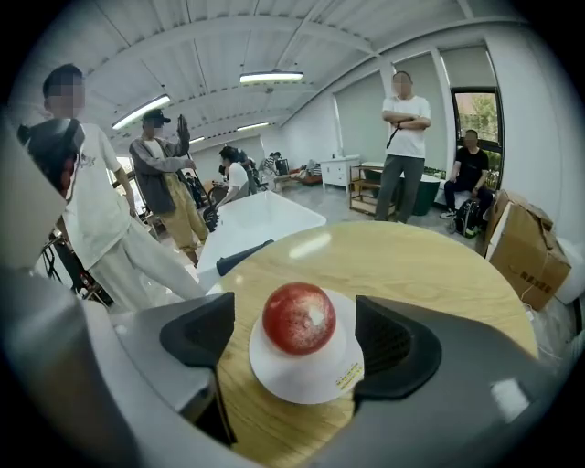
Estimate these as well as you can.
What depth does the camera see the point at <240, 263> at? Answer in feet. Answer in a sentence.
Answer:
Seen from the camera, the point at <240, 263> lies at a depth of 1.1 ft.
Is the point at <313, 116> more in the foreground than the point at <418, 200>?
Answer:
no
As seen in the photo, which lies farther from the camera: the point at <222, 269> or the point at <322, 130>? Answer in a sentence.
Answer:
Of the point at <222, 269> and the point at <322, 130>, the one sitting further away is the point at <322, 130>.
